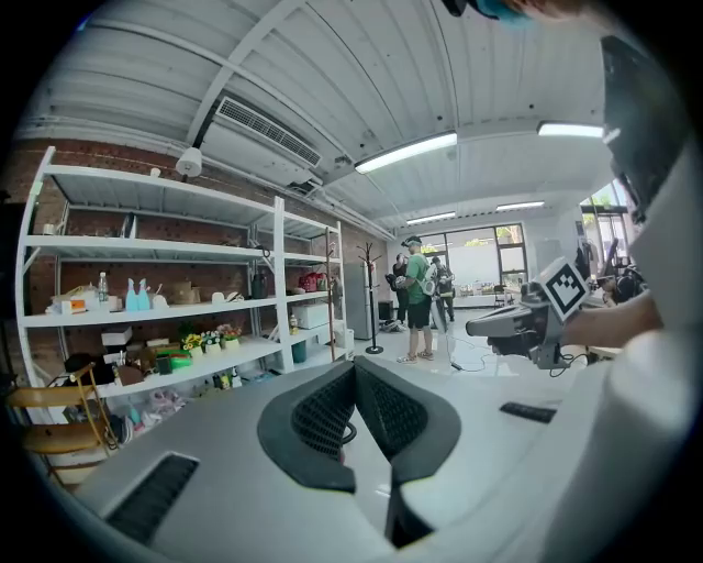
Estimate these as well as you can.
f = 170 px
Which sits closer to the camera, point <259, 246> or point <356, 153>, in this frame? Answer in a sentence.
When point <259, 246> and point <356, 153> are compared by distance to the camera, the closer is point <259, 246>.
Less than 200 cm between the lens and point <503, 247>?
no
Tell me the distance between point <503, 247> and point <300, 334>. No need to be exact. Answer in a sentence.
Going straight from point <503, 247> to point <300, 334> covers 633 cm.
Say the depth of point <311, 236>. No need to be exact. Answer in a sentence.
The depth of point <311, 236> is 246 cm.
